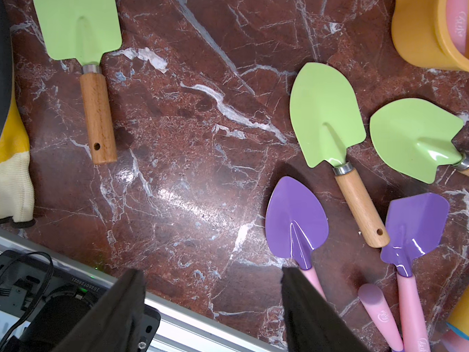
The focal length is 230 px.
1. Assuming x increases rightward, does the wooden handle at [92, 81] have a larger x-coordinate than the image's centre pixel?
No
2. Switching this landscape shot to portrait by rotating it 90 degrees to the right, is the purple shovel at [296, 221] below or above the wooden handle at [92, 81]?
Below
